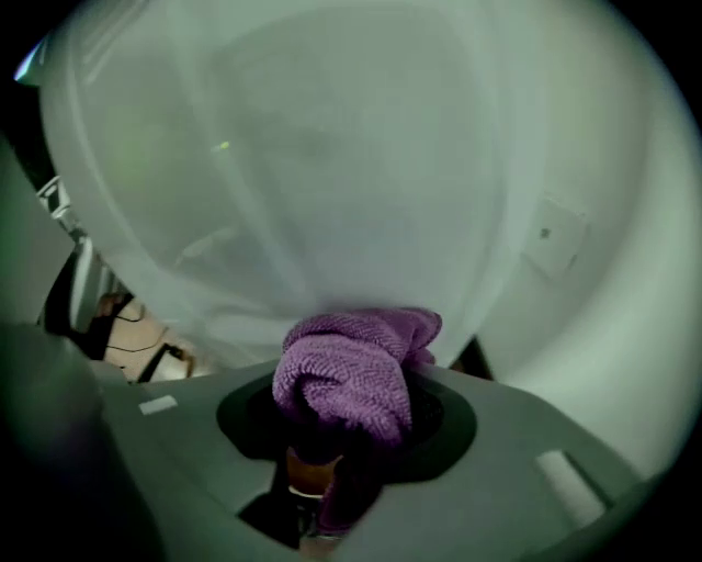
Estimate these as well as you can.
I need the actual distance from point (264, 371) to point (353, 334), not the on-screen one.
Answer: Approximately 2.1 in.
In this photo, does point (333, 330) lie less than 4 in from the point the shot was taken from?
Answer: Yes.
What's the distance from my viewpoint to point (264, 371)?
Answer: Approximately 3.0 in.
